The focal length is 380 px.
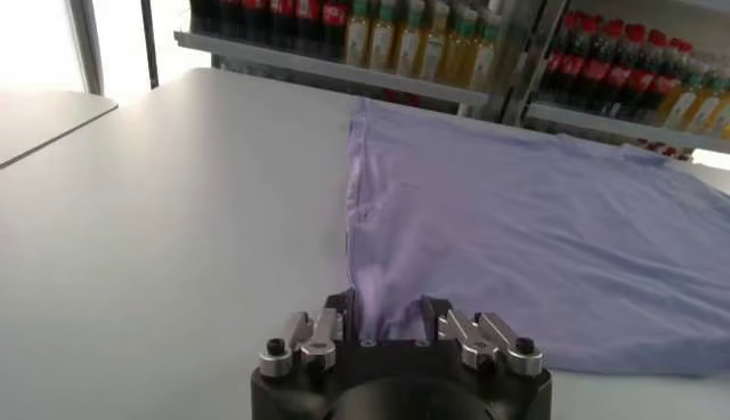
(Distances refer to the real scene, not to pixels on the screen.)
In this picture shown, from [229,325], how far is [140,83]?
196.9 centimetres

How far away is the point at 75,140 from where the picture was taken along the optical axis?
0.285 metres

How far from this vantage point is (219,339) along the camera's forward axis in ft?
0.601

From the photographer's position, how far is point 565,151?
43.7cm

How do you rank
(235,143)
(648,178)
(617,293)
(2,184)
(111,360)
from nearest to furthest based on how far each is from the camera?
(111,360), (2,184), (617,293), (235,143), (648,178)

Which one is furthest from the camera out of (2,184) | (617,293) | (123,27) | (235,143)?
(123,27)

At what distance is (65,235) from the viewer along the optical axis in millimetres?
214

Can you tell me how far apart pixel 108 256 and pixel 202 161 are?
0.111 m

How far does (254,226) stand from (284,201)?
35 mm

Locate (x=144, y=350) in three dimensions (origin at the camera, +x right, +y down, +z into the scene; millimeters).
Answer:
(-102, 62, 171)

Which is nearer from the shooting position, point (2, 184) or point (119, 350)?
point (119, 350)

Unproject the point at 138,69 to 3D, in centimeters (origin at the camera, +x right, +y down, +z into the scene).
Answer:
(-104.3, -67.6, 171.5)

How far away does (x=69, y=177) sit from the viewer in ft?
0.826

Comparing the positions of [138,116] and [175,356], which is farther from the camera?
[138,116]

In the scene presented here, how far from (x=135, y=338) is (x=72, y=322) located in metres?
0.031

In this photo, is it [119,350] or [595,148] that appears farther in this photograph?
[595,148]

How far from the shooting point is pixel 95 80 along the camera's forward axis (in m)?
1.708

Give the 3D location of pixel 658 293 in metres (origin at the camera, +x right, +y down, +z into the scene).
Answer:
(0.210, 0.055, 0.267)

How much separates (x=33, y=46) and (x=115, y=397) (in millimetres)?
2213

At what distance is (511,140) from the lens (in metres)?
0.426

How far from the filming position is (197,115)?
0.352 metres

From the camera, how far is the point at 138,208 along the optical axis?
243 millimetres

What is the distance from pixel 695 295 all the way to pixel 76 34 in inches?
84.94
